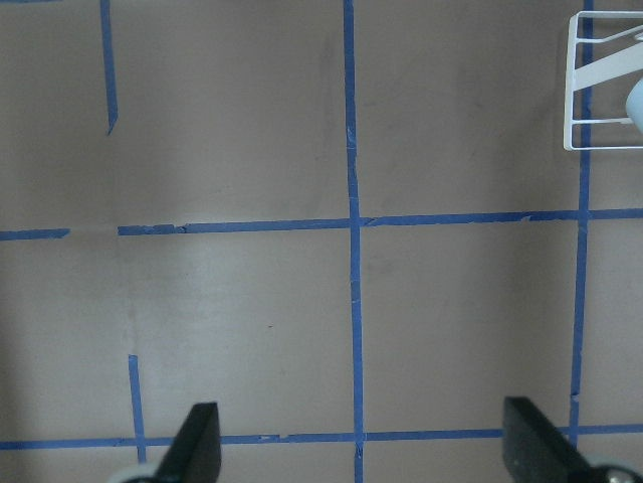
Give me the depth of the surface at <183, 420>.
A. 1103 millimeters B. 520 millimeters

B. 520 millimeters

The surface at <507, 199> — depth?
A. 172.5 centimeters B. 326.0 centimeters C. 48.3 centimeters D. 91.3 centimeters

C. 48.3 centimeters

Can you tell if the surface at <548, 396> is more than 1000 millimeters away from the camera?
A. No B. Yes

A. No

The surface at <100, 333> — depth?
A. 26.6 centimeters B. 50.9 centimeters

B. 50.9 centimeters

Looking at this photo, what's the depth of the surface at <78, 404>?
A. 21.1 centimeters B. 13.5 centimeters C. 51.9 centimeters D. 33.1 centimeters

C. 51.9 centimeters

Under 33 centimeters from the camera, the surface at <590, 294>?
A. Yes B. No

B. No

